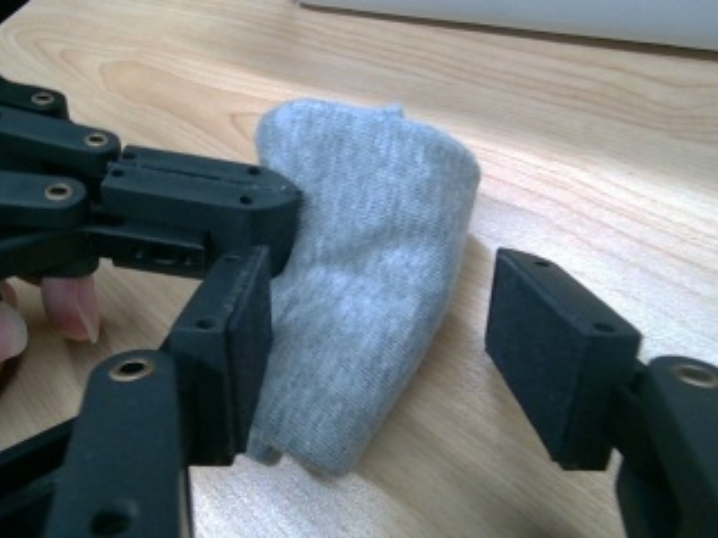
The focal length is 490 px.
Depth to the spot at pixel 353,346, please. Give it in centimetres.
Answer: Approx. 9.8 cm.
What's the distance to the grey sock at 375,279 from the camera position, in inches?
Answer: Approx. 4.1 in.
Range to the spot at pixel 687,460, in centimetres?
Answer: Approx. 5.0 cm.
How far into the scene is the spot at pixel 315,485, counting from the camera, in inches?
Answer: Approx. 4.3 in.
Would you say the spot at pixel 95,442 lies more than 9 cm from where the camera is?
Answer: No.
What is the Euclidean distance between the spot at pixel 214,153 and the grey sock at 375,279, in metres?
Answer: Approx. 0.115 m.
